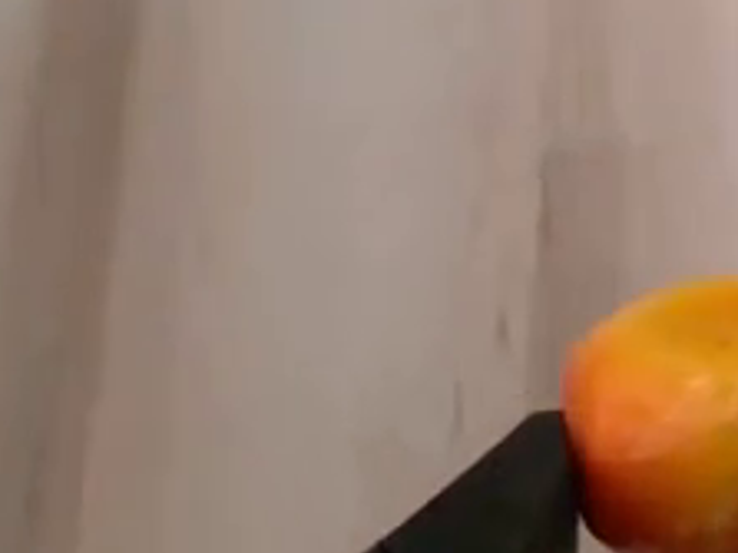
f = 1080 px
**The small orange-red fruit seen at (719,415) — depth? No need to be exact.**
About 8 centimetres.

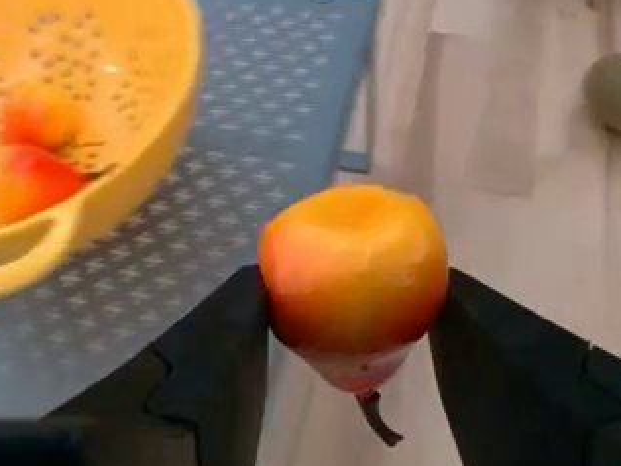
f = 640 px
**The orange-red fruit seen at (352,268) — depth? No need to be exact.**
About 9 centimetres.

